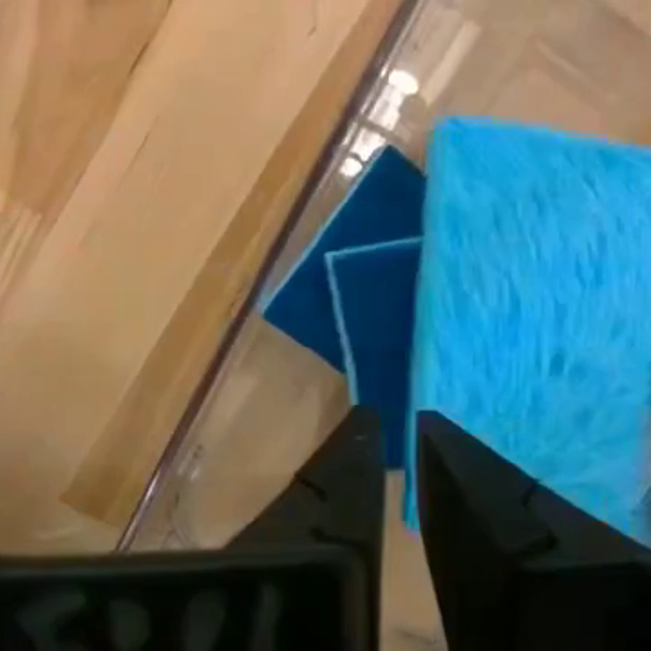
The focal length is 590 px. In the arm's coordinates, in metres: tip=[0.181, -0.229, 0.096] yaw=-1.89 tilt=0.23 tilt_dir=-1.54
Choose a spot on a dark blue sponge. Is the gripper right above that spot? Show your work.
Dark blue sponge: pixel (348, 310)
Where the gripper would land: (346, 345)
Error right in the picture ≈ 0.001 m
Error up in the picture ≈ 0.009 m
Picture right, in the arm's axes = (cos(yaw), sin(yaw)) = (cos(-1.89), sin(-1.89)) = (-0.314, -0.949)
Picture up, in the arm's axes = (-sin(yaw), cos(yaw)) = (0.949, -0.314)
Move = error right · picture right + error up · picture up = 0.001 · (-0.314, -0.949) + 0.009 · (0.949, -0.314) = (0.008, -0.004) m
Goal = tip + move = (0.181, -0.229) + (0.008, -0.004) = (0.189, -0.233) m
Distance to move = √(0.008² + (-0.004)²) = 0.009 m
Lined up (within 0.02 m)? 0.009 < 0.02, so yes
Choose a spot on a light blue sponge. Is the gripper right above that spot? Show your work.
Light blue sponge: pixel (547, 310)
Where the gripper would land: (346, 345)
Error right in the picture ≈ 0.044 m
Error up in the picture ≈ 0.014 m
Picture right, in the arm's axes = (cos(yaw), sin(yaw)) = (cos(-1.89), sin(-1.89)) = (-0.314, -0.949)
Picture up, in the arm's axes = (-sin(yaw), cos(yaw)) = (0.949, -0.314)
Move = error right · picture right + error up · picture up = 0.044 · (-0.314, -0.949) + 0.014 · (0.949, -0.314) = (-0.001, -0.046) m
Goal = tip + move = (0.181, -0.229) + (-0.001, -0.046) = (0.180, -0.275) m
Distance to move = √((-0.001)² + (-0.046)²) = 0.046 m
Lined up (within 0.02 m)? 0.046 ≥ 0.02, so no
